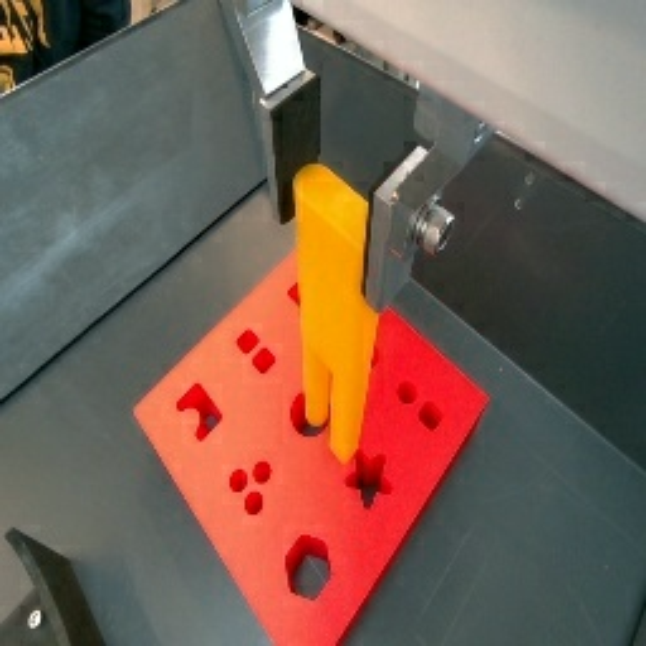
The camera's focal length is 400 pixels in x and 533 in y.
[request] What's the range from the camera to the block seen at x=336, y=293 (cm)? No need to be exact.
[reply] 16
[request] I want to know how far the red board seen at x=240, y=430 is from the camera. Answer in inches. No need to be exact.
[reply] 14
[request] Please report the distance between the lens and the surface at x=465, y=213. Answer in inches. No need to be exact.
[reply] 16
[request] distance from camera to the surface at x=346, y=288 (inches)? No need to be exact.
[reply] 6
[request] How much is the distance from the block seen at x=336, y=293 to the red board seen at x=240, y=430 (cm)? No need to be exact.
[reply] 22
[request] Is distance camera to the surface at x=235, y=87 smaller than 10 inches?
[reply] No
